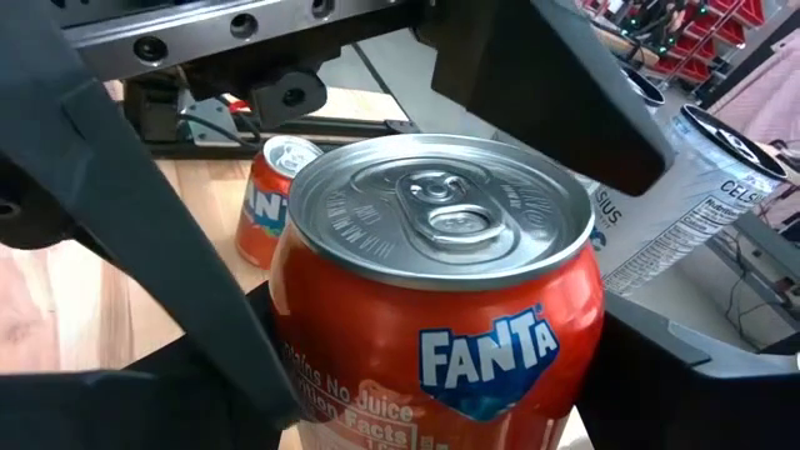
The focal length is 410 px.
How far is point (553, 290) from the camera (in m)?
0.067
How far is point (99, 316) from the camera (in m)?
0.309
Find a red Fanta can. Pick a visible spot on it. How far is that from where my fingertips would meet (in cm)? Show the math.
Where the fingertips would meet: at (437, 289), depth ~ 10.9 cm
Red Fanta can: at (430, 311), depth ~ 6.2 cm
Forward = object depth - fingertip depth = 6.2 - 10.9 = -4.7 cm
Right of the fingertips ~ -0.6 cm
Down from the fingertips ~ -0.5 cm
Distance = sqrt(forward**2 + right**2 + down**2) = sqrt((-4.7)**2 + (-0.6)**2 + (-0.5)**2) = 4.8 cm
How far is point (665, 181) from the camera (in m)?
0.191
